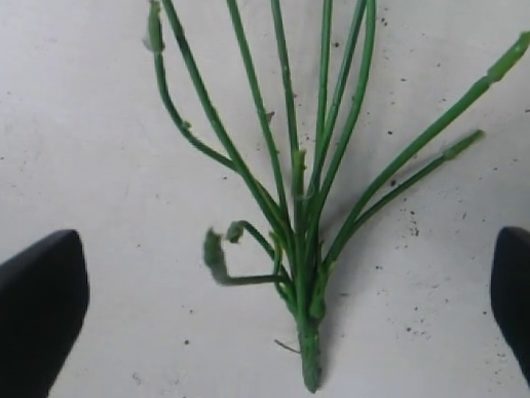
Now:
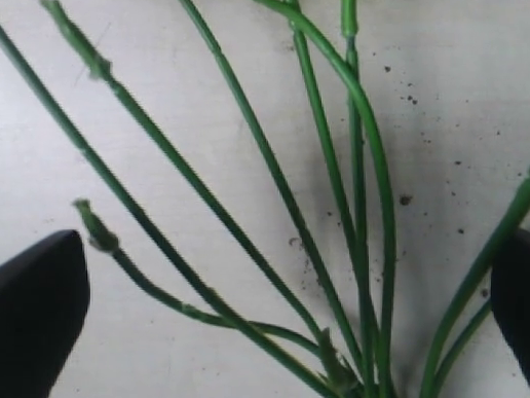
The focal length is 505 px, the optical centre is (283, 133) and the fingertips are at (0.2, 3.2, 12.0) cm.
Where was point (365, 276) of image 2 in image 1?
[326, 137]
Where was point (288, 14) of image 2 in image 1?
out of view
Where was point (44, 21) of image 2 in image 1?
out of view
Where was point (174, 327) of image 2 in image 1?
[141, 156]
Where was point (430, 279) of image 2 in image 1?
[358, 163]
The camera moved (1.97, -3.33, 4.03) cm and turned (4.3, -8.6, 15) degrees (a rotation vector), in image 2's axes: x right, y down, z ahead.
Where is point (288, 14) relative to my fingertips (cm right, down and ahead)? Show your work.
Match in image 1: out of view, so can't triangulate
Depth by eye: about 12.8 cm
Right of the camera = (x - centre x) * depth / focal length = (288 - 283) * 12.8 / 505 = 0.1 cm
Down from the camera = (y - centre y) * depth / focal length = (14 - 133) * 12.8 / 505 = -3.0 cm
Offset = (right, down, depth) - fingertips = (0.1, -3.0, 12.8) - (0.2, 3.2, 12.0) = (-0.1, -6.2, 0.8) cm
Between the fingers? no
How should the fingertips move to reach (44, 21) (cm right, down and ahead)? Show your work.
Match in image 1: out of view, so can't triangulate
Depth by eye: about 17.5 cm
Right of the camera = (x - centre x) * depth / focal length = (44 - 283) * 17.5 / 505 = -8.3 cm
Down from the camera = (y - centre y) * depth / focal length = (21 - 133) * 17.5 / 505 = -3.9 cm
Offset = (right, down, depth) - fingertips = (-8.3, -3.9, 17.5) - (0.2, 3.2, 12.0) = (-8.5, -7.1, 5.5) cm
Between the fingers? no
